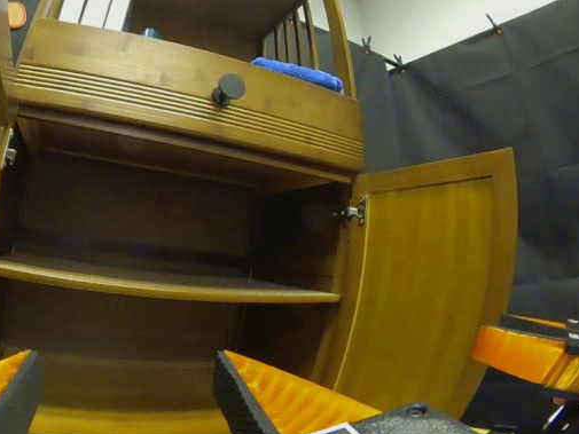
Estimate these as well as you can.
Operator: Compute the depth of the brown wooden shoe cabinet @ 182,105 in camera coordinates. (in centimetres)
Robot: 44.1
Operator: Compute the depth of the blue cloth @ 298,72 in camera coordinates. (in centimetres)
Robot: 58.9
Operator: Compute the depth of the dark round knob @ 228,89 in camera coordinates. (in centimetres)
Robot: 44.4
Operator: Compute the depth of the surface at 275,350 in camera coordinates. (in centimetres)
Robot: 73.8
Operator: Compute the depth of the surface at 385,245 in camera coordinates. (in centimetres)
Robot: 55.1
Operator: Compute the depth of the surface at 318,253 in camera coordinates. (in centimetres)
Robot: 68.3
